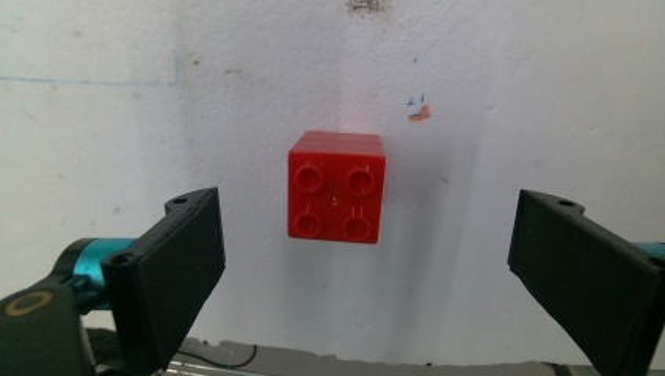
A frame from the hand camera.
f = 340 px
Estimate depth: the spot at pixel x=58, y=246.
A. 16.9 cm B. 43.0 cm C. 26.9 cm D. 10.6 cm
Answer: A.
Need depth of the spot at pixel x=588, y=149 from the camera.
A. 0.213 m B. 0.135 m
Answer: B.
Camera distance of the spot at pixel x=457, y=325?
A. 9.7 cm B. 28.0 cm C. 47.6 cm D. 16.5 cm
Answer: D.
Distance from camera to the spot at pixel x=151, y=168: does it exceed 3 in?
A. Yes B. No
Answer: A.
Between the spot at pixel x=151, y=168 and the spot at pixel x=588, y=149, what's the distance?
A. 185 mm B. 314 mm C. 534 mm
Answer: A.
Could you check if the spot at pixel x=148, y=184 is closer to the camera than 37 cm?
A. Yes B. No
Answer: A.
